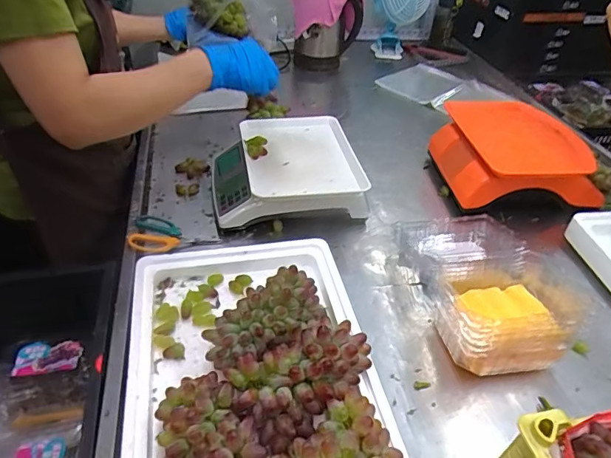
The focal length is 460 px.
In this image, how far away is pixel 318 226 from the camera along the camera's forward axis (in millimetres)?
834

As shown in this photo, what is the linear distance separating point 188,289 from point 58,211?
305mm

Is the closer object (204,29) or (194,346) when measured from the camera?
(194,346)

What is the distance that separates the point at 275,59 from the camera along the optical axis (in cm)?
145.8

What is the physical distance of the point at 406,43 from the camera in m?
1.52

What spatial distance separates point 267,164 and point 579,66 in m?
1.21

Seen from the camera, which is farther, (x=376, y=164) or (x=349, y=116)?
(x=349, y=116)

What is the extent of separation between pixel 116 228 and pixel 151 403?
0.43m

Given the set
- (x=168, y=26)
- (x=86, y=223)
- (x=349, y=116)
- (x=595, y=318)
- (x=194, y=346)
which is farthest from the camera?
(x=349, y=116)

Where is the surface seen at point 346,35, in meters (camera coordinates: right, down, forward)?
(0.119, -0.556, 1.318)

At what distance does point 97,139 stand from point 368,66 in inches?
40.42

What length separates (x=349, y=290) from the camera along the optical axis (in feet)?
2.42

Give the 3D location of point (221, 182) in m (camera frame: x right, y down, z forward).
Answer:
(-0.163, -0.091, 0.882)

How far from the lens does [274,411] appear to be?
0.49 m

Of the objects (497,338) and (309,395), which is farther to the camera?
(497,338)

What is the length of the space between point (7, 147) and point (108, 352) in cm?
39.0

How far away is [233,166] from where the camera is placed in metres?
0.89

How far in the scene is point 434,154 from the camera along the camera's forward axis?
3.255 feet

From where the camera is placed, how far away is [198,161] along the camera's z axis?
3.162ft

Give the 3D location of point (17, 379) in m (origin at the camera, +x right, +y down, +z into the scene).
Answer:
(-0.438, 0.228, 0.690)

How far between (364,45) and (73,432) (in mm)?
1326

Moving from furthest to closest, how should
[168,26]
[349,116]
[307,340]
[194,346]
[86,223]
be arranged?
[349,116] → [168,26] → [86,223] → [194,346] → [307,340]

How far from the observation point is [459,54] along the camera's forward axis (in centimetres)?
149.0
